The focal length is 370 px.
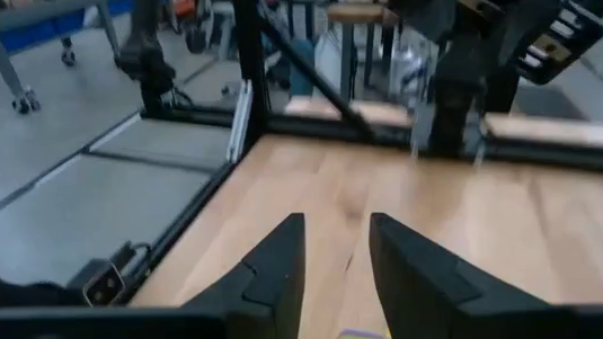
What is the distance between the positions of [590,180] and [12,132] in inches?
125.30

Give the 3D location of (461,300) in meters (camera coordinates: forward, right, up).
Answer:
(0.059, 0.026, -0.021)

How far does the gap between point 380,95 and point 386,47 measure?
0.63m

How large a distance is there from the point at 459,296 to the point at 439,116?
0.60m

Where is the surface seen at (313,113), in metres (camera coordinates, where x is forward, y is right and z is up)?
(0.754, 0.026, 0.116)

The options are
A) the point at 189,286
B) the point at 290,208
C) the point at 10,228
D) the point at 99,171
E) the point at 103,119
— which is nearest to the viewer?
the point at 189,286

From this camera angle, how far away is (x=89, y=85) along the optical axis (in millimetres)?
3279

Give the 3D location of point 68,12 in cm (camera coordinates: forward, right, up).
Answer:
(306.4, -194.6, 130.8)

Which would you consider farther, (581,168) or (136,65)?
(136,65)

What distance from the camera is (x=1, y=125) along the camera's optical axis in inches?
104.40

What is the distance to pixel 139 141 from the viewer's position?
2381 mm

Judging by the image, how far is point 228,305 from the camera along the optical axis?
0.06m

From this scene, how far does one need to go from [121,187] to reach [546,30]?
2038mm

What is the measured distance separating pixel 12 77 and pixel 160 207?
1.97 meters

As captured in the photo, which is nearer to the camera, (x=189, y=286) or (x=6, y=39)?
(x=189, y=286)

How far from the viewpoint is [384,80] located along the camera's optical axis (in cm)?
275.8

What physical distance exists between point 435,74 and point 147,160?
1952 millimetres

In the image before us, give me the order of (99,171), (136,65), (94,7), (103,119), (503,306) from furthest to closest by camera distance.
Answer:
(94,7)
(103,119)
(99,171)
(136,65)
(503,306)

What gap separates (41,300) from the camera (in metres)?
0.44

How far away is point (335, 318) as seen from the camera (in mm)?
378

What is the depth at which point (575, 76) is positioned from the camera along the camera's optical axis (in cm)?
297.5

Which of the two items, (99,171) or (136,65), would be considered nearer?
(136,65)

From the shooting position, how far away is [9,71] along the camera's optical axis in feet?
8.97
